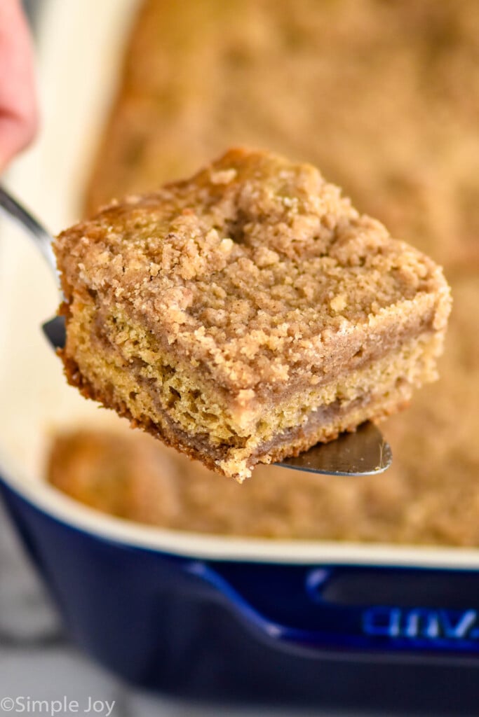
> Report the depth difference of the point at (9, 98) with respect to the slice of coffee cake at (247, 312).
Options: 8.9cm | 18.7cm | 4.2cm | 39.6cm
8.9cm
> Report the depth difference of the point at (102, 575) with respect to the point at (142, 220).
Options: 33.6cm | 17.1cm | 8.7cm
8.7cm
> Distance of the point at (145, 211) from the lens?
Options: 32.0cm | 64.5cm | 129.8cm
32.0cm
> What's the length of the vector from the slice of coffee cake at (247, 312) to the point at (9, 98)?
Options: 12.9cm | 8.1cm
12.9cm
> How far is the point at (102, 575) from the point at (142, 220)?
Options: 8.8cm | 13.2cm | 29.7cm | 19.8cm
13.2cm
